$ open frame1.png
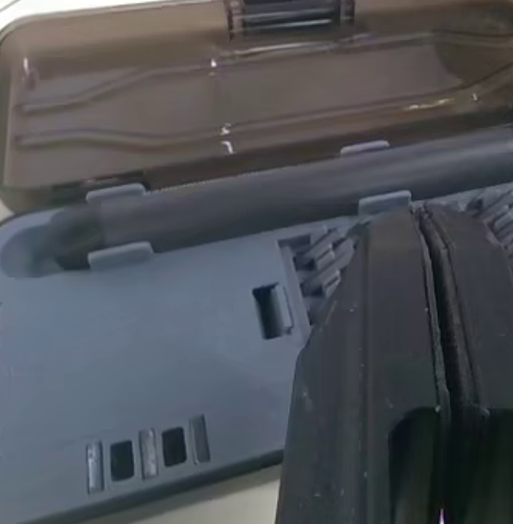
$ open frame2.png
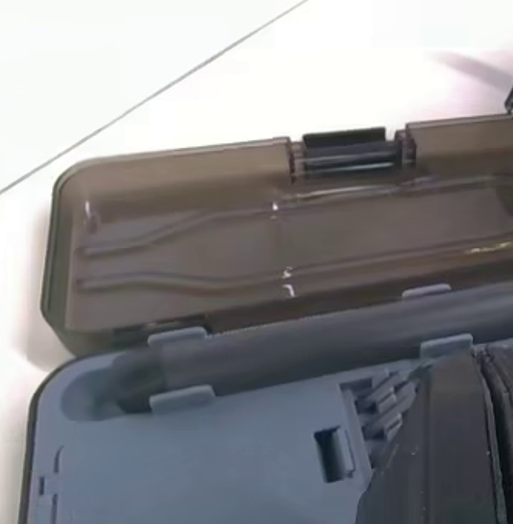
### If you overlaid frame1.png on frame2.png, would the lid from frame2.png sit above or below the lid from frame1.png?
Below.

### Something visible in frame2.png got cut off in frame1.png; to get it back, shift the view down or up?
Up.

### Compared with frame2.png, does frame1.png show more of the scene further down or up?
Down.

